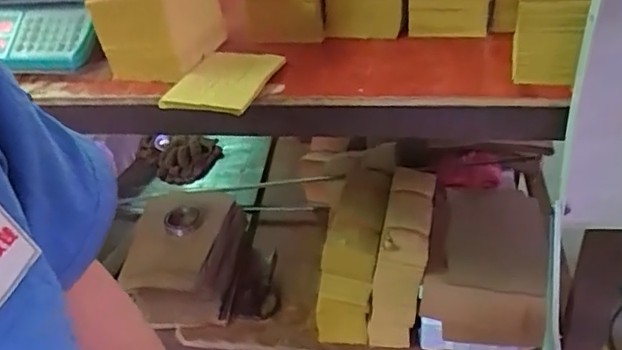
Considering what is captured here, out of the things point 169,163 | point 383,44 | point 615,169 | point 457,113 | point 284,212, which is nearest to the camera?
point 615,169

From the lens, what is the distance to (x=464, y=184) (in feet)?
3.558

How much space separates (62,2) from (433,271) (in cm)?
70.1

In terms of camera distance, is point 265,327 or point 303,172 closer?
point 265,327

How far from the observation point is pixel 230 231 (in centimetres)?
118.6

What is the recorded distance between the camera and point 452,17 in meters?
0.854

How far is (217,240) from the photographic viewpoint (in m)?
1.115

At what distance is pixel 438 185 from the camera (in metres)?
1.041

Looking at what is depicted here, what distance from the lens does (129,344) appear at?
36.4 centimetres

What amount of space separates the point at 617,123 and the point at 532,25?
0.228 m

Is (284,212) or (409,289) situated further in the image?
(284,212)

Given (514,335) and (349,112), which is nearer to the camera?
(349,112)

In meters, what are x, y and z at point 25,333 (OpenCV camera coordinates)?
(-0.094, 0.053, 0.186)

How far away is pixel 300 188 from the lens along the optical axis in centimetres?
130.9

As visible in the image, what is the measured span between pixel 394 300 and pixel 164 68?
523 mm

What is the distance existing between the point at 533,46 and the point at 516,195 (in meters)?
0.406

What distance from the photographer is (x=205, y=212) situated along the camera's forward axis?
1.175m

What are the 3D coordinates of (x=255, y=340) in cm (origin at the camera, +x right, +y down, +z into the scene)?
(-10.5, 31.5, 106.5)

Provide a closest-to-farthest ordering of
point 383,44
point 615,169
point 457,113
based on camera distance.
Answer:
point 615,169, point 457,113, point 383,44

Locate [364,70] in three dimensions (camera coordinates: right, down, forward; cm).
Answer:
(7.7, -15.2, 81.9)

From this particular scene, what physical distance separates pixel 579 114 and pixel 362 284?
516mm

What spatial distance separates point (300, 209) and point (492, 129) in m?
0.666

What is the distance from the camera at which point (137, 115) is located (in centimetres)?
80.4
